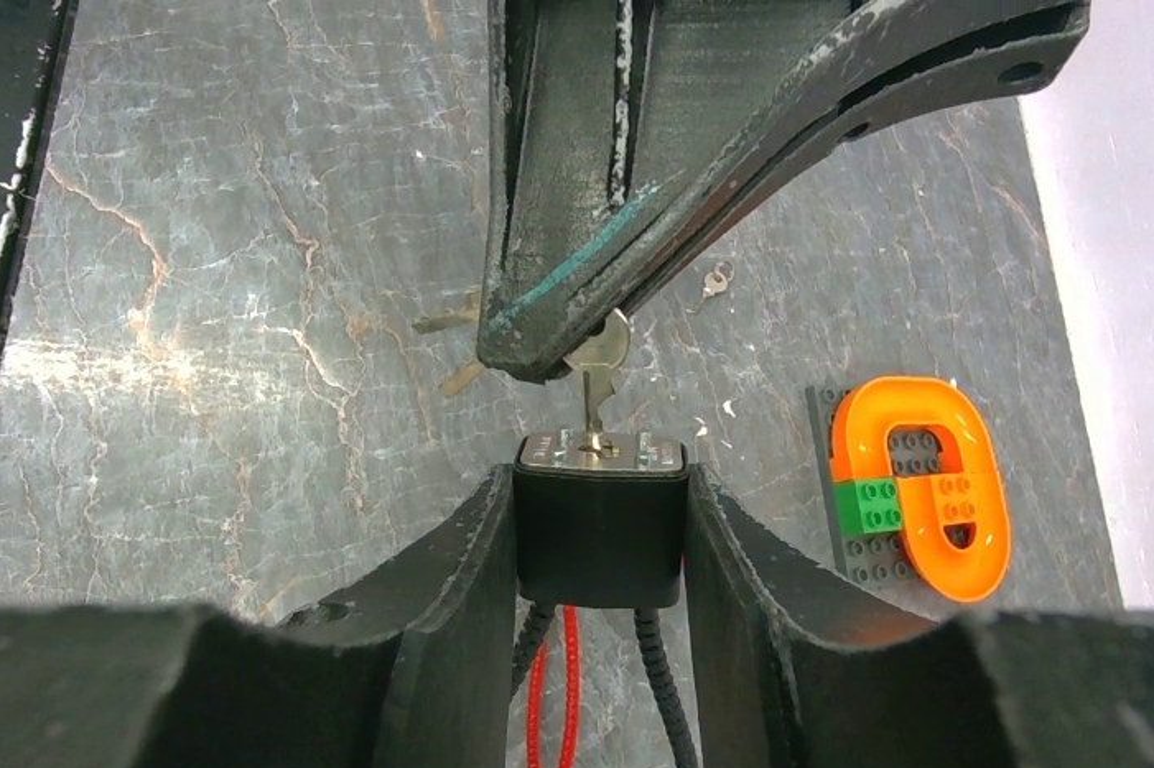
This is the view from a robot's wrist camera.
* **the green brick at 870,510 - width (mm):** 36
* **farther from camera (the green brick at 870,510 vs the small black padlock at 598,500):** green brick
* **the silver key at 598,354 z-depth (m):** 0.14
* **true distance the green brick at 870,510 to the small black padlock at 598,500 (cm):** 33
